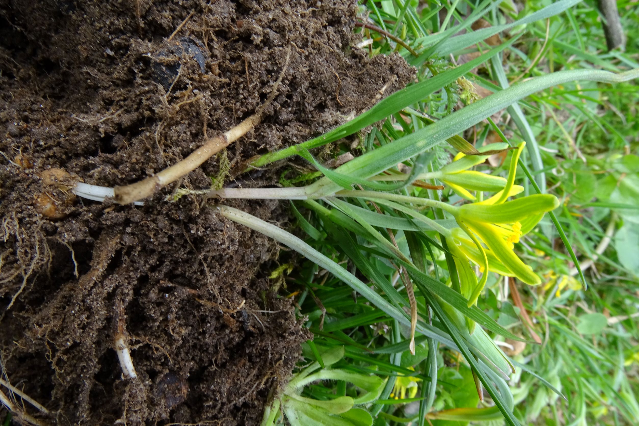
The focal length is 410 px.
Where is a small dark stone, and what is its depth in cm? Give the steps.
Pixel: (174, 58)
Endpoints: (153, 75), (200, 44)
Apparent span = √((200 - 153)² + (75 - 44)²) = 56 px
Physical span ≈ 1.0 cm
Distance = focal length · physical span / apparent span = 410 · 1.0 / 56 = 7.3 cm
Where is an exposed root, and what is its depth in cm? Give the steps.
Pixel: (196, 155)
Endpoints: (121, 203), (289, 58)
Apparent span = √((289 - 121)² + (203 - 58)²) = 222 px
Physical span ≈ 3.7 cm
Distance = focal length · physical span / apparent span = 410 · 3.7 / 222 = 6.8 cm
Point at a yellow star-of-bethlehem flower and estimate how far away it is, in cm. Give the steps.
Pixel: (497, 232)
Endpoints: (464, 295), (524, 142)
Apparent span = √((524 - 464)² + (295 - 142)²) = 164 px
Physical span ≈ 2.7 cm
Distance = focal length · physical span / apparent span = 410 · 2.7 / 164 = 6.8 cm
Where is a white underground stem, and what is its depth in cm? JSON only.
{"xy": [124, 358], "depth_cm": 7.1}
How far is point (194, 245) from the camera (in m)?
0.073
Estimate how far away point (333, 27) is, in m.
0.081
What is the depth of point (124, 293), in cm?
7.1
